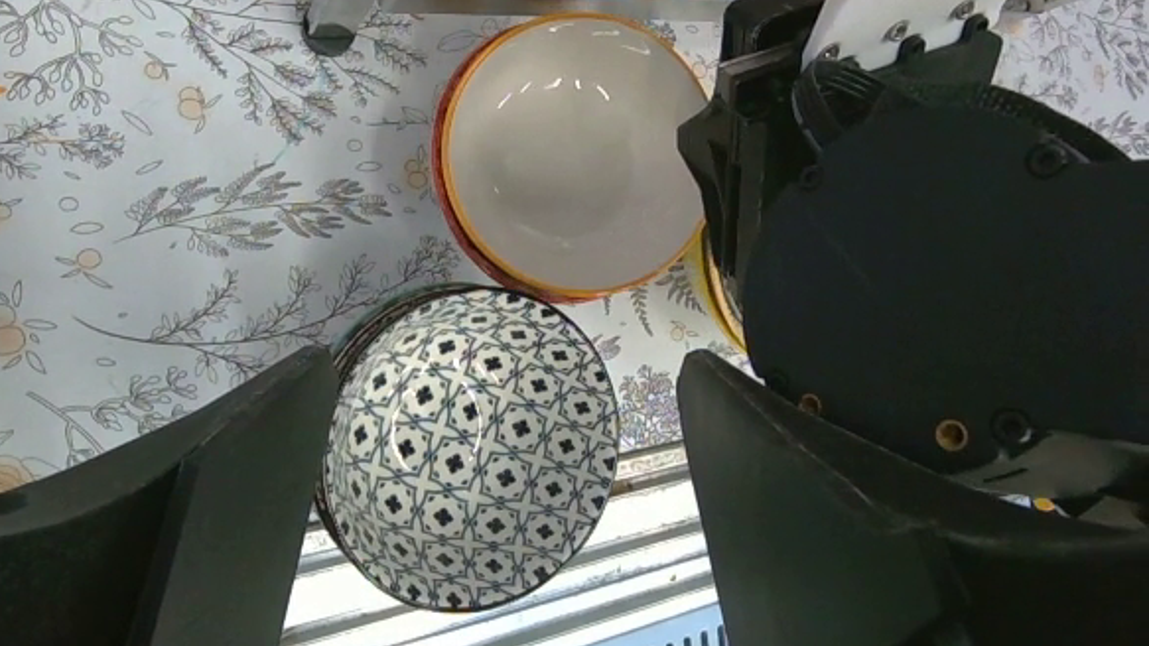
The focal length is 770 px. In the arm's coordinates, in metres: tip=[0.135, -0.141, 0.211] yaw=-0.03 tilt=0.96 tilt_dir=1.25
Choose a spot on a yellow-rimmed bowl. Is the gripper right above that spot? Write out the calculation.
Yellow-rimmed bowl: pixel (564, 178)
Where the gripper would land: (376, 332)
Gap right in the picture ≈ 0.106 m
Gap up in the picture ≈ 0.068 m
Picture right, in the arm's axes = (cos(yaw), sin(yaw)) = (cos(-0.03), sin(-0.03)) = (1.000, -0.030)
Picture up, in the arm's axes = (-sin(yaw), cos(yaw)) = (0.030, 1.000)
Move = gap right × picture right + gap up × picture up = 0.106 × (1.000, -0.030) + 0.068 × (0.030, 1.000) = (0.108, 0.065) m
Target = tip + move = (0.135, -0.141) + (0.108, 0.065) = (0.243, -0.076) m
Length of the move = √(0.108² + 0.065²) = 0.126 m
Lined up (within 0.02 m)? 0.126 ≥ 0.02, so no
